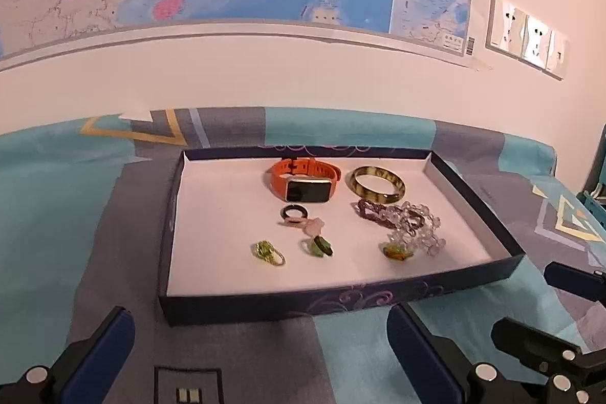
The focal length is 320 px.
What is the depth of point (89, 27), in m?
0.295
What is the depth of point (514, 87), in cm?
37.5
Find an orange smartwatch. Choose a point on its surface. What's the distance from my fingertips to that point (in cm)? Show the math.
Where the fingertips would meet: at (259, 300), depth ≈ 13.1 cm
Orange smartwatch: at (312, 180), depth ≈ 28.1 cm
Ahead = object depth - fingertip depth = 28.1 - 13.1 = 15.0 cm
Right of the fingertips ≈ 4.8 cm
Down from the fingertips ≈ -6.9 cm
Total distance = √(ahead² + right² + down²) = √(15.0² + 4.8² + (-6.9)²) = 17.2 cm
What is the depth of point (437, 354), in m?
0.075
